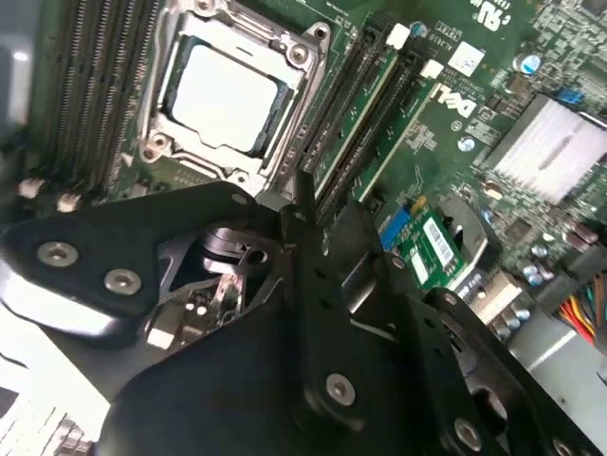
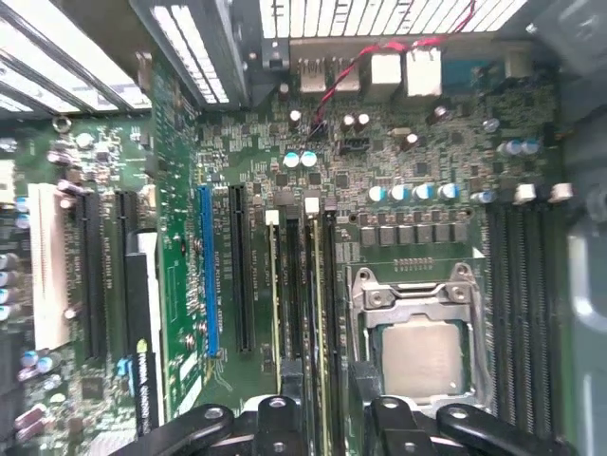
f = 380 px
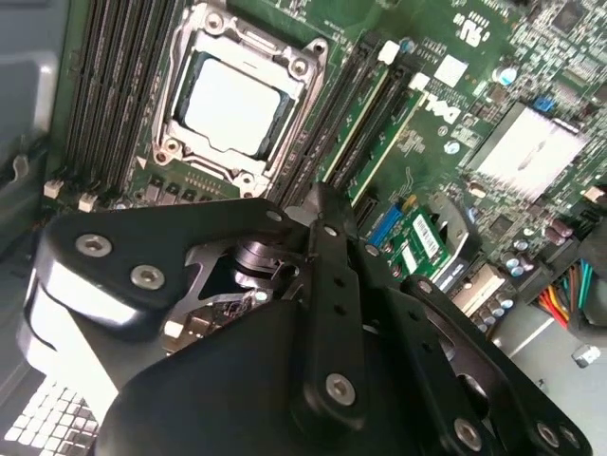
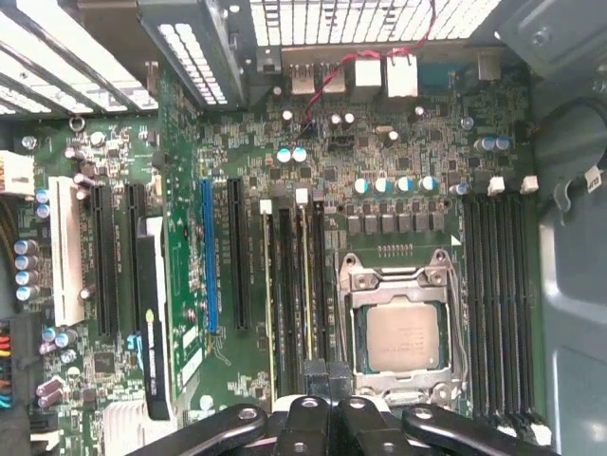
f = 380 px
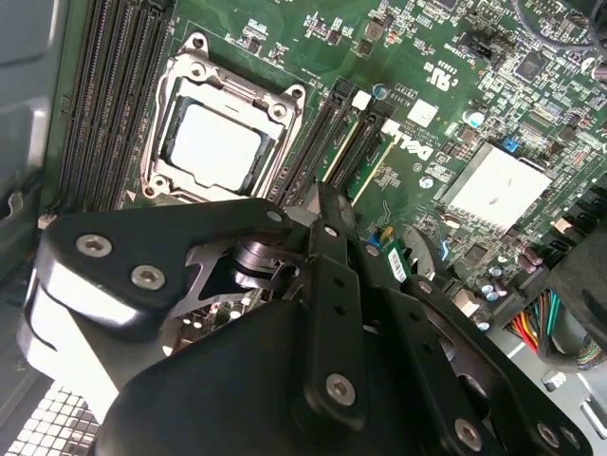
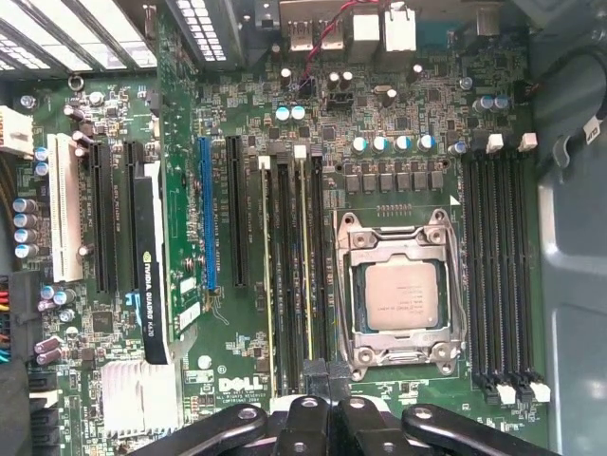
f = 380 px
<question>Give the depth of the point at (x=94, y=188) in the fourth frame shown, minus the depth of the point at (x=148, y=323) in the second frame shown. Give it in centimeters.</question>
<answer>8.0 centimetres</answer>
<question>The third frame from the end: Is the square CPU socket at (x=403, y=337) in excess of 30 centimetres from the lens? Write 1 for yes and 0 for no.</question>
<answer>0</answer>
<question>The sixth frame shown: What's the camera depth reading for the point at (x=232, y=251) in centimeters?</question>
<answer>22.7 centimetres</answer>
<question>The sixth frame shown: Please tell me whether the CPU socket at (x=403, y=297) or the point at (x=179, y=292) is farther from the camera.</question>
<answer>the CPU socket at (x=403, y=297)</answer>
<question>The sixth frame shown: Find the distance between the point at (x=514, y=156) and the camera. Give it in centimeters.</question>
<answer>22.1 centimetres</answer>
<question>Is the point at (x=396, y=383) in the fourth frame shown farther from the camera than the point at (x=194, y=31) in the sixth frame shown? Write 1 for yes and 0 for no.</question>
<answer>1</answer>
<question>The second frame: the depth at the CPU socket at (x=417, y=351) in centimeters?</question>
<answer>20.5 centimetres</answer>
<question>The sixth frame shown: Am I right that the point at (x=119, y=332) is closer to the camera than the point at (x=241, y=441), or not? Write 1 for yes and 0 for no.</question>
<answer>0</answer>
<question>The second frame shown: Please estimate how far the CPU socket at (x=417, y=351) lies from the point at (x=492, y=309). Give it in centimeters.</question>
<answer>5.1 centimetres</answer>
